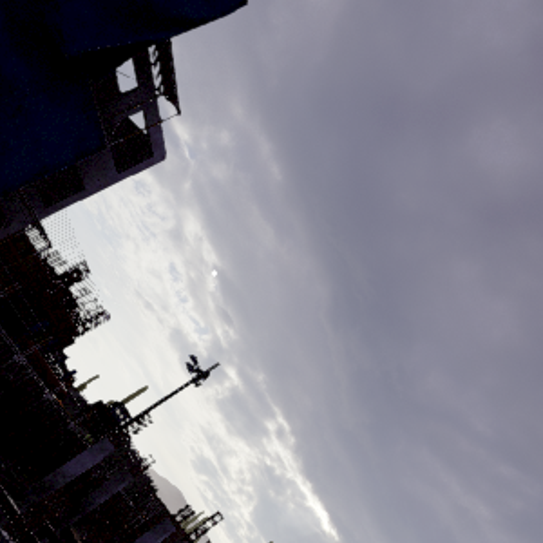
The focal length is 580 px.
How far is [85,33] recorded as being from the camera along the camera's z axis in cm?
2424

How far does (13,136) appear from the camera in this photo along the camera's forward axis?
83.6 feet

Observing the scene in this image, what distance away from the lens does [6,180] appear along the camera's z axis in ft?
86.9

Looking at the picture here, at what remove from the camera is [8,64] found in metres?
23.6

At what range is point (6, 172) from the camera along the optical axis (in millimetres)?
26287

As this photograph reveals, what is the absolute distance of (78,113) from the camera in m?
26.7

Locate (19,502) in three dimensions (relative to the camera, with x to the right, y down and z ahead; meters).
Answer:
(-11.24, 10.53, 25.73)

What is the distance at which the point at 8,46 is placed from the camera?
23.3m

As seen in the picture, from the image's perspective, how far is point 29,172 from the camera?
2698 centimetres

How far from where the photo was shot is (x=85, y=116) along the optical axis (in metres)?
27.0
